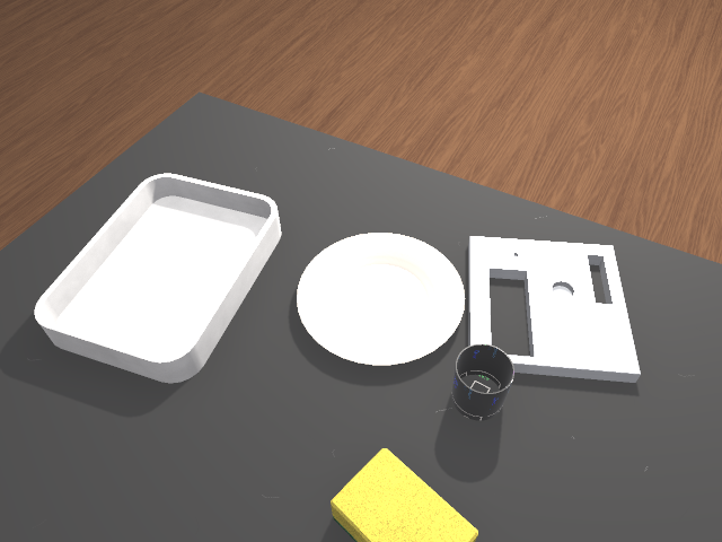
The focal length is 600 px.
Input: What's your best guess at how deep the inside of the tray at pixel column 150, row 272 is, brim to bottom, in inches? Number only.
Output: 1.2
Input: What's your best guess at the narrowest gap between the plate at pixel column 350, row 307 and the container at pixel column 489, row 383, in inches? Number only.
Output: 1.3
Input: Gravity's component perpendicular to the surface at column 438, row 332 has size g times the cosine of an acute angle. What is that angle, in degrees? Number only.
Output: 15
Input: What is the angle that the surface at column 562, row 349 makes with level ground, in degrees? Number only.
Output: 0
